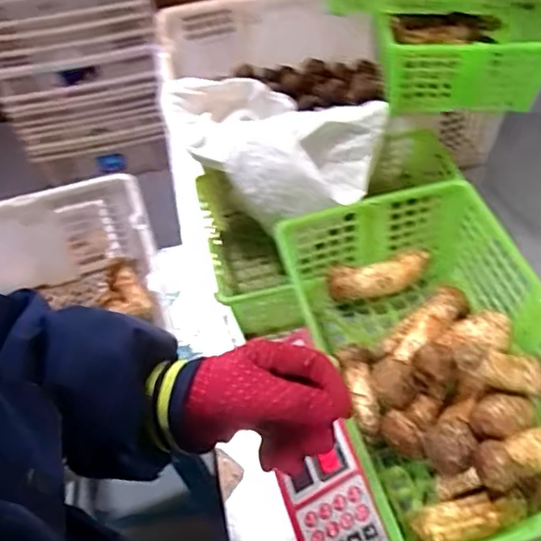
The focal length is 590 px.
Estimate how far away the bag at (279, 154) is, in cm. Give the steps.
Edge pixels: (174, 122), (387, 122)
Real size ≈ 28.4 cm
Size in pixels = 387 − 174 = 213 px
Depth = focal length × real size ÷ size in pixels = 590 × 28.4 ÷ 213 = 78.7 cm
